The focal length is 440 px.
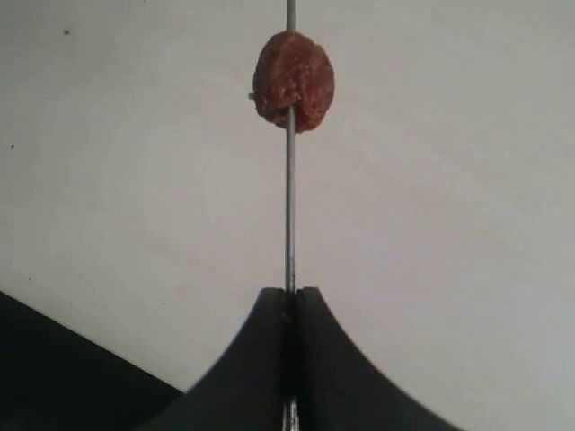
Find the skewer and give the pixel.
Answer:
(290, 207)

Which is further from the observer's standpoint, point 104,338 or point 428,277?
point 104,338

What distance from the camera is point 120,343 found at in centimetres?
27.6

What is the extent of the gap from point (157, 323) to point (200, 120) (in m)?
0.126

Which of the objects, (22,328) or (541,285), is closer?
(541,285)

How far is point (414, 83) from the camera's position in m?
0.238

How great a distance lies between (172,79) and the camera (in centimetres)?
25.6

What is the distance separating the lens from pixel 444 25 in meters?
0.234

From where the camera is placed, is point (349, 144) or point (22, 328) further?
point (22, 328)

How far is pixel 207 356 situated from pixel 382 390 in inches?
8.56

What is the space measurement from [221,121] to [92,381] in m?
0.182

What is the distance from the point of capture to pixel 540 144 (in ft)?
0.765

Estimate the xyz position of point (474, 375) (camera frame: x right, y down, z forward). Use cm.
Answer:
(10.5, 9.9, 24.9)

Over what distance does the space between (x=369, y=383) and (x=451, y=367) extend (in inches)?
8.03

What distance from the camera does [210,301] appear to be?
265mm

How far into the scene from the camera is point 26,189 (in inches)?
10.82

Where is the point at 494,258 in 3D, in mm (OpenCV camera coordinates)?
(113, 33, 241)

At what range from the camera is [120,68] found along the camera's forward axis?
259 mm
